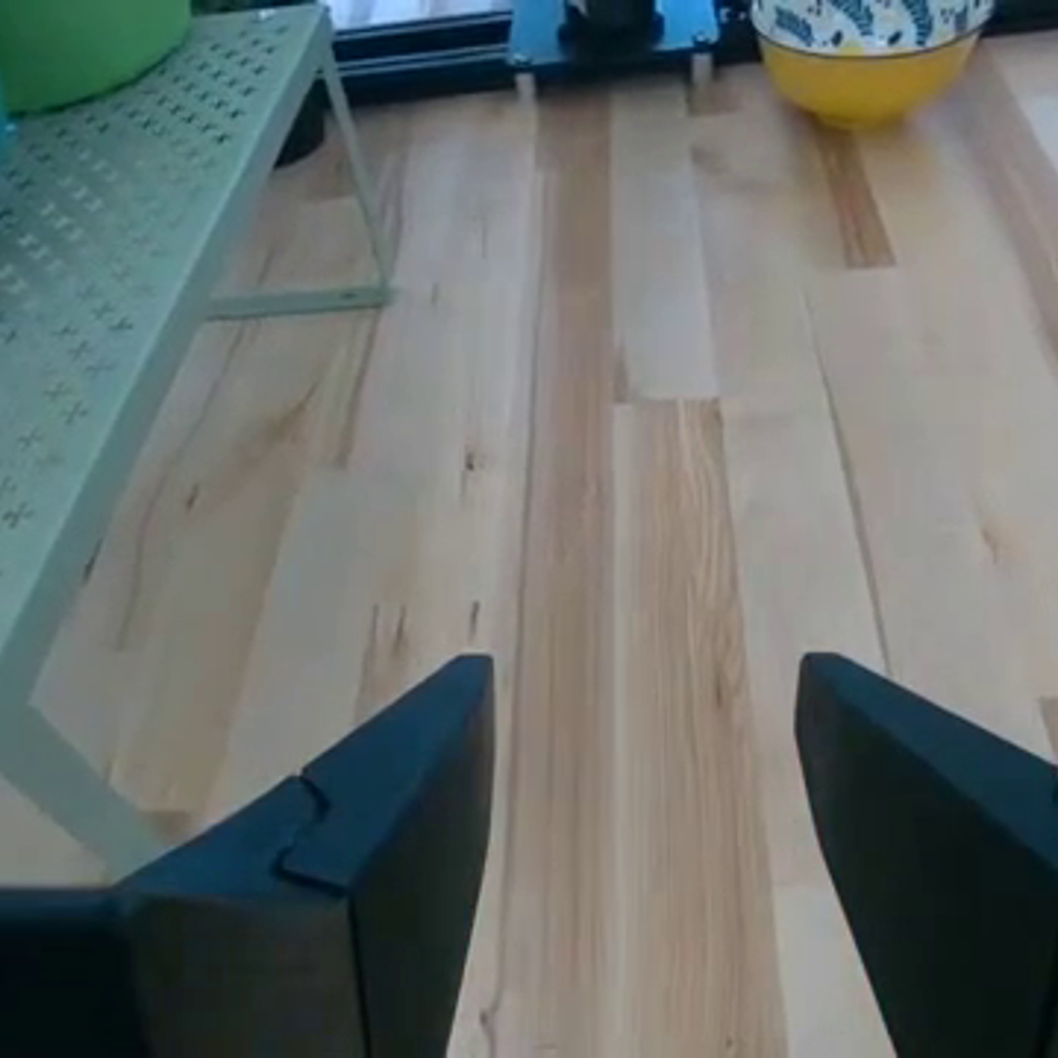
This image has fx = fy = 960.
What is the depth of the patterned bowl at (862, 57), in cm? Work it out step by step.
Real size ≈ 9.9 cm
Edges: (765, 63), (965, 63)
Size in pixels = 965 − 765 = 200 px
Depth = focal length × real size ÷ size in pixels = 960 × 9.9 ÷ 200 = 47.5 cm
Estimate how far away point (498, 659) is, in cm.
32.6
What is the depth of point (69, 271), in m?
0.265
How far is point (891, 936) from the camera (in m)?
0.083
